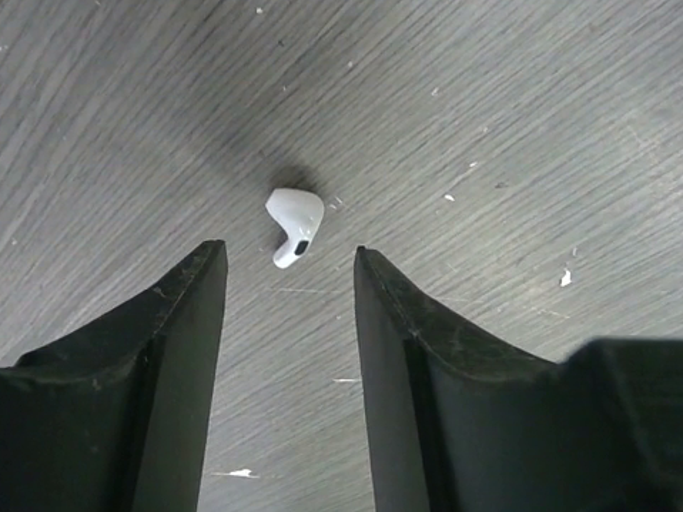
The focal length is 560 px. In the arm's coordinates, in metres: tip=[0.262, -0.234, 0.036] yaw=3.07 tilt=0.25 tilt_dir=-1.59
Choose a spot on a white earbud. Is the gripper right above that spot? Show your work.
White earbud: pixel (297, 208)
Spot straight below the gripper: (288, 216)
Gap right in the picture ≈ 0.002 m
Gap up in the picture ≈ 0.002 m
Picture right, in the arm's axes = (cos(yaw), sin(yaw)) = (cos(3.07), sin(3.07)) = (-0.997, 0.072)
Picture up, in the arm's axes = (-sin(yaw), cos(yaw)) = (-0.072, -0.997)
Move = gap right × picture right + gap up × picture up = 0.002 × (-0.997, 0.072) + 0.002 × (-0.072, -0.997) = (-0.002, -0.002) m
Goal = tip + move = (0.262, -0.234) + (-0.002, -0.002) = (0.260, -0.236) m
Distance to move = √((-0.002)² + (-0.002)²) = 0.003 m
Lined up (within 0.02 m)? 0.003 < 0.02, so yes
